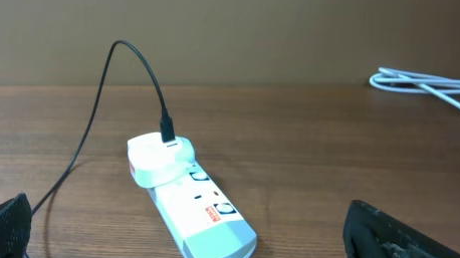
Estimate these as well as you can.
Laterally, the white power strip @ 209,228 lies away from the gripper tips by 1.9 cm to the right.
With respect to the gripper tips, the lateral displacement of the white plug @ 161,161 is 2.9 cm to the left.
In the camera picture, the vertical way to aim at the white power strip @ 209,228 is down.
Along the gripper's pointing direction, the white power strip @ 209,228 lies ahead of the fingertips by 14.6 cm.
The z-distance from the camera to the white plug @ 161,161 is 33.9 cm.
